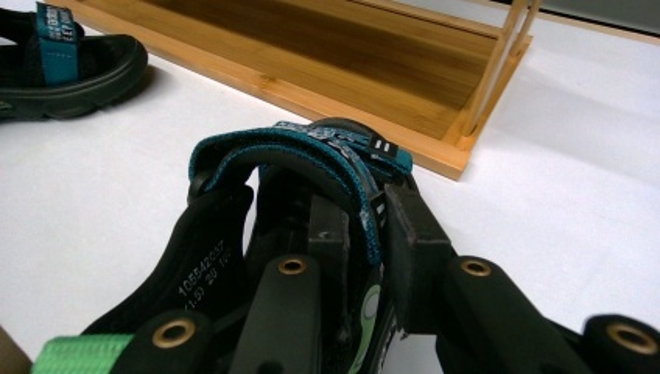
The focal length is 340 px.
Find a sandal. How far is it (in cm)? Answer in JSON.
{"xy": [69, 72], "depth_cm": 23.6}
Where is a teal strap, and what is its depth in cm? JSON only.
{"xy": [56, 25], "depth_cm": 22.7}
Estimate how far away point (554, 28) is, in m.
0.36
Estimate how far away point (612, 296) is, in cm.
16.2
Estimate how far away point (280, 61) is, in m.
0.30
